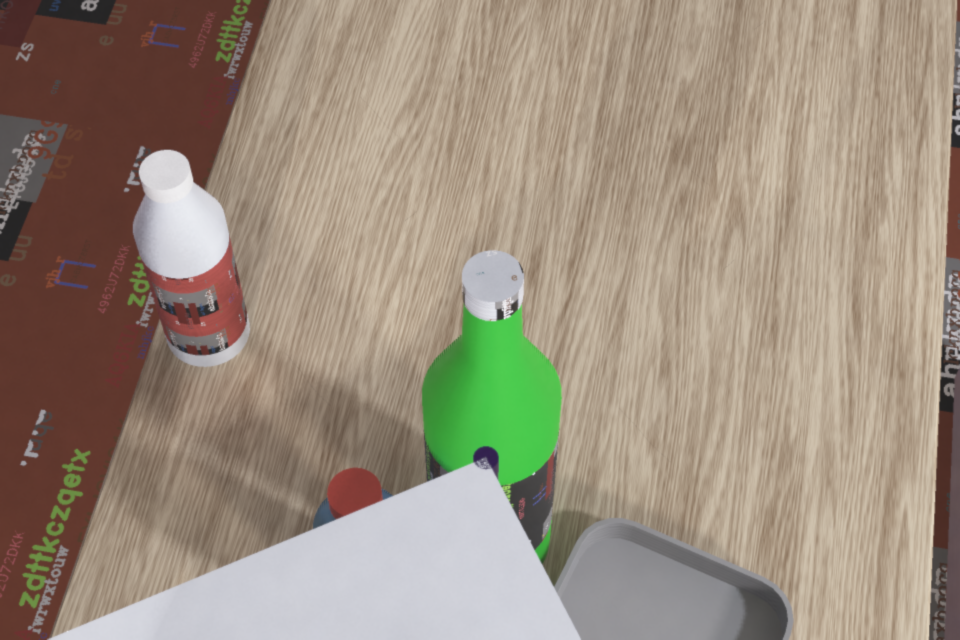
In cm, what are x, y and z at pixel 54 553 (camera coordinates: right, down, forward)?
(-44.9, 24.6, 171.9)

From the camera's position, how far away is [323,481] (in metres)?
1.062

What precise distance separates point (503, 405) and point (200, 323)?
0.294 metres

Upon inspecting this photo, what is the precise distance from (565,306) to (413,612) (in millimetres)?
663

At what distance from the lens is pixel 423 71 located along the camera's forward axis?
4.091 feet

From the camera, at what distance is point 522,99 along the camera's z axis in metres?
1.232

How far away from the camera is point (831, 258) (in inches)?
45.46

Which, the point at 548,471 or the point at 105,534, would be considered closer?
the point at 548,471

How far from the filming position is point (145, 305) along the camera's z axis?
1.883m

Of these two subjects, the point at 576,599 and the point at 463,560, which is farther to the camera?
the point at 576,599

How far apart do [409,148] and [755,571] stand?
406mm

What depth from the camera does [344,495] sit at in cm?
89.6

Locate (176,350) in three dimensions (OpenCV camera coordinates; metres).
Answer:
(-0.205, 0.021, 1.102)

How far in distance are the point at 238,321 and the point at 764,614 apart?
1.285ft

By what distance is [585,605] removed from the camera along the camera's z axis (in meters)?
1.013

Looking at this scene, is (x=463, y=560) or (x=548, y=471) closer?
(x=463, y=560)

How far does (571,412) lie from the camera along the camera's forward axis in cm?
108.9
